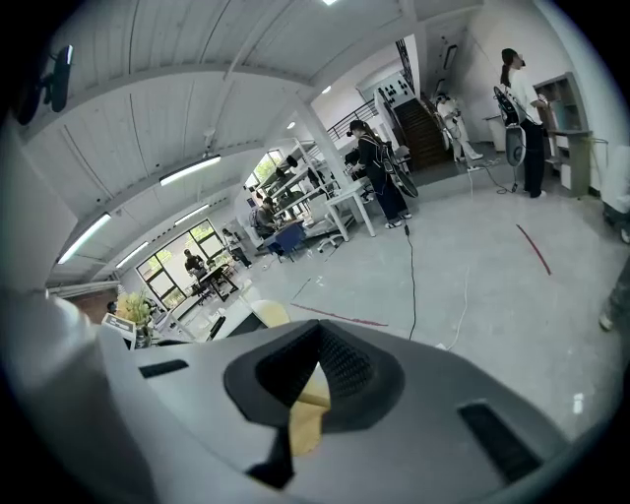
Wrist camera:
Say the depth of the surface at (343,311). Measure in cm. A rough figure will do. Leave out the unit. 123
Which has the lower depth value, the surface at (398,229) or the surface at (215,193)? surface at (398,229)
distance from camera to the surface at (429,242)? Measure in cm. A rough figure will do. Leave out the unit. 137
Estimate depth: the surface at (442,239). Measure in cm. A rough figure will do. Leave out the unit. 130
